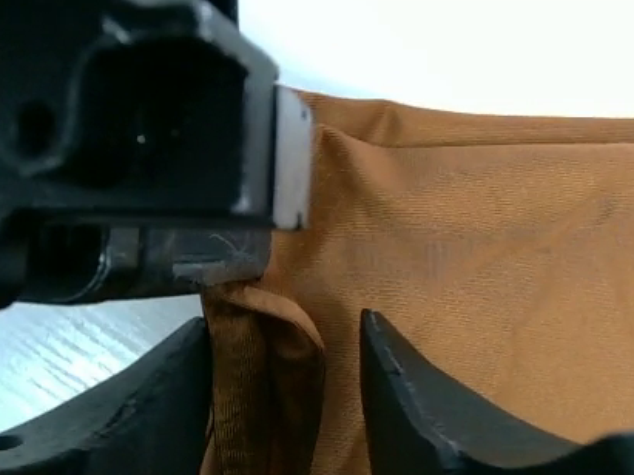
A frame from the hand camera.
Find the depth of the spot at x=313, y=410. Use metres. ~0.159 m.
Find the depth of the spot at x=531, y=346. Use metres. ~0.173 m.
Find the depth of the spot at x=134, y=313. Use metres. ~0.167 m.
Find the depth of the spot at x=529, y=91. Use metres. ~0.179 m.
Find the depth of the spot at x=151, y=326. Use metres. ~0.166 m.
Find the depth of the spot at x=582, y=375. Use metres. ~0.174 m.
